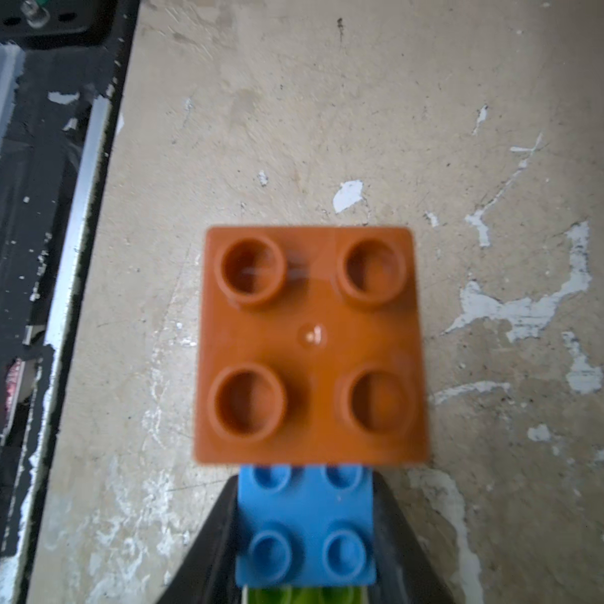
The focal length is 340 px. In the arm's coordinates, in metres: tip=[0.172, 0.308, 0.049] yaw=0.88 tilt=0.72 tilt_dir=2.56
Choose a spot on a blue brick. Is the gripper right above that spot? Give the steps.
Blue brick: at (304, 532)
Going straight down, the gripper lands at: (301, 494)
Offset right in the picture: about 0.002 m
Offset up in the picture: about -0.002 m
Picture right, in the arm's axes = (cos(yaw), sin(yaw)) = (cos(0.88), sin(0.88)) = (0.637, 0.771)
Picture up, in the arm's axes = (-sin(yaw), cos(yaw)) = (-0.771, 0.637)
Move = offset right * picture right + offset up * picture up = 0.002 * (0.637, 0.771) + (-0.002) * (-0.771, 0.637) = (0.003, 0.000) m
Goal = tip + move = (0.172, 0.308) + (0.003, 0.000) = (0.175, 0.308) m
Length of the move = sqrt(0.003^2 + 0.000^2) = 0.003 m
Lined up (within 0.02 m)? 0.003 < 0.02, so yes
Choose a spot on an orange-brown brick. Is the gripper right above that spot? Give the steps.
Orange-brown brick: at (314, 345)
Going straight down, the gripper lands at: (301, 494)
Offset right in the picture: about 0.005 m
Offset up in the picture: about 0.034 m
Picture right, in the arm's axes = (cos(yaw), sin(yaw)) = (cos(0.88), sin(0.88)) = (0.637, 0.771)
Picture up, in the arm's axes = (-sin(yaw), cos(yaw)) = (-0.771, 0.637)
Move = offset right * picture right + offset up * picture up = 0.005 * (0.637, 0.771) + 0.034 * (-0.771, 0.637) = (-0.023, 0.026) m
Goal = tip + move = (0.172, 0.308) + (-0.023, 0.026) = (0.149, 0.334) m
Length of the move = sqrt((-0.023)^2 + 0.026^2) = 0.035 m
Lined up (within 0.02 m)? 0.035 >= 0.02, so no
